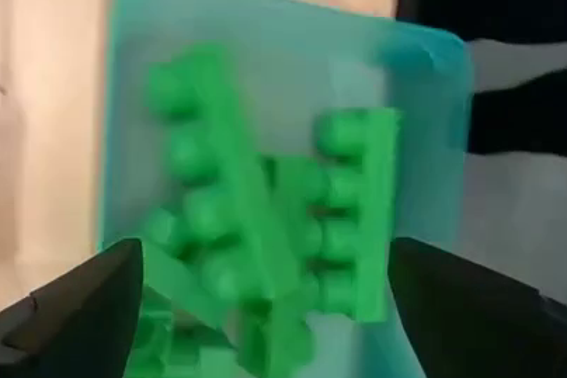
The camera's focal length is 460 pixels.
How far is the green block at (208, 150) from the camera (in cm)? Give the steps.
True span ≈ 12.7 cm
Endpoints: (176, 57), (261, 298)
Apparent span = √((261 - 176)² + (298 - 57)²) = 256 px
Distance from the camera = focal length · true span / apparent span = 460 · 12.7 / 256 = 22.8 cm
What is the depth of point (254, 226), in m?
0.222
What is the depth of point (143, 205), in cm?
24.7
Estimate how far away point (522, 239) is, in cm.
155.0
